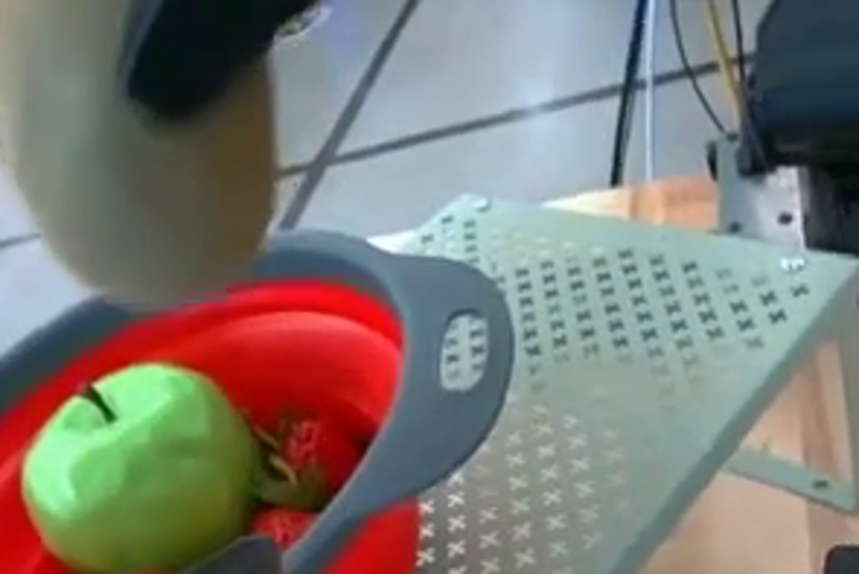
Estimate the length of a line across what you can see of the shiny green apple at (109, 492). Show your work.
Real size: about 7.1 cm
Edges: (37, 534), (242, 417)
Size in the image = sqrt((242 - 37)^2 + (534 - 417)^2) = 236 px
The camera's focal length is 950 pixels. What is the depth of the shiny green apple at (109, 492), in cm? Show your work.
Distance = focal length * real size / size in the image = 950 * 7.1 / 236 = 28.6 cm
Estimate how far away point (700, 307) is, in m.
0.352
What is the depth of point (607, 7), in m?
3.083
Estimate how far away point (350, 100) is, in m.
3.252
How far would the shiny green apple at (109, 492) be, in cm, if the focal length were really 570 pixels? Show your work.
Distance = focal length * real size / size in the image = 570 * 7.1 / 236 = 17.1 cm
